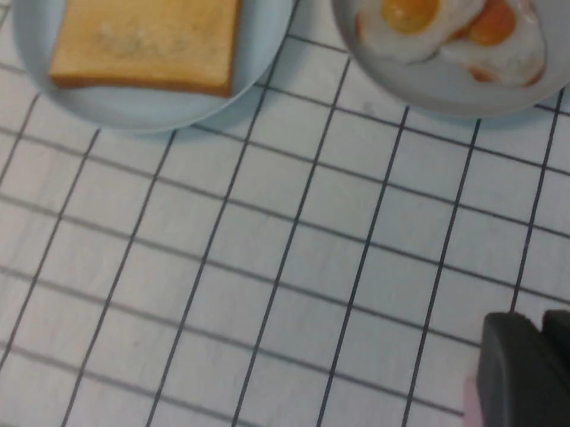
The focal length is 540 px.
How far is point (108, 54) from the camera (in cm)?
34.2
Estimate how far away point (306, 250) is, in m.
0.347
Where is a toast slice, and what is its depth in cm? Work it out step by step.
Pixel: (141, 43)
Endpoints: (56, 38), (233, 48)
Size in the image = sqrt((233 - 56)**2 + (48 - 38)**2) = 177 px
True size ~ 11.5 cm
Depth = focal length * true size / size in the image = 540 * 11.5 / 177 = 35.1 cm
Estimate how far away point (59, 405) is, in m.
0.326
